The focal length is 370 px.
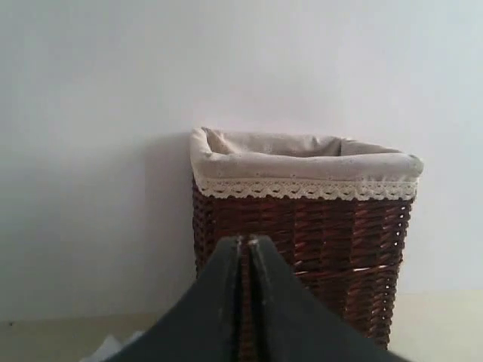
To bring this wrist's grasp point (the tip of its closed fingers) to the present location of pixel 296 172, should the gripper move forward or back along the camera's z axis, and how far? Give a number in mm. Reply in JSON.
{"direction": "forward", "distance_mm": 345}

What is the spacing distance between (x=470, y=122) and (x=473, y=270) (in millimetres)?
350

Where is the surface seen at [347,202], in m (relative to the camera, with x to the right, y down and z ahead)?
(0.141, 0.050, 0.489)

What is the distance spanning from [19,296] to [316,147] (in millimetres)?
611

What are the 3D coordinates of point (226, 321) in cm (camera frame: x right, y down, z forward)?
(-0.3, 3.0, 7.2)

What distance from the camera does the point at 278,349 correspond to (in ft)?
0.20

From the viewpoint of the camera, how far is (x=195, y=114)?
2.160 feet

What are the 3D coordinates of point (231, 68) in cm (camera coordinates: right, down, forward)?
(-1.5, -16.6, 64.9)

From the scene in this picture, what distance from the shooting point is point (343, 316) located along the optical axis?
1.746ft

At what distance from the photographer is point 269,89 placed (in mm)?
671

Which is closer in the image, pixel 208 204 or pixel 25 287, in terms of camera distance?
pixel 208 204

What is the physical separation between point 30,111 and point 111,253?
285mm

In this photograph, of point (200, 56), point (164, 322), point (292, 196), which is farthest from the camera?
point (200, 56)

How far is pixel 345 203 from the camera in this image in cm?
48.8

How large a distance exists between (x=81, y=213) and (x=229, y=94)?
1.103 ft

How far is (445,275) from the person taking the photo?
33.48 inches

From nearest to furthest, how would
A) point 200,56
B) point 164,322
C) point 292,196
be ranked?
point 164,322, point 292,196, point 200,56

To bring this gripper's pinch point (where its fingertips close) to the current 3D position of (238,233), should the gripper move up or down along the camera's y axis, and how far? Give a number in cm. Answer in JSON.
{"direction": "down", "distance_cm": 5.7}

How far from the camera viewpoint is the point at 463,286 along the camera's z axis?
0.87 m

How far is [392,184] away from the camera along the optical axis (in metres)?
0.50

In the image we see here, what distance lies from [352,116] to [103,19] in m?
0.47

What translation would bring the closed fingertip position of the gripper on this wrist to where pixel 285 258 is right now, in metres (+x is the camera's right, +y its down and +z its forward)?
(0.057, 0.093, 0.372)

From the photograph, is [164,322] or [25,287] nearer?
[164,322]

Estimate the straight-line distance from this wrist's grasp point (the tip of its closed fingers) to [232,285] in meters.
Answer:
0.03

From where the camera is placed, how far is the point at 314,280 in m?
0.51

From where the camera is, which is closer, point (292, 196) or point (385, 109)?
point (292, 196)

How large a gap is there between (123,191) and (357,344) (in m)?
0.65
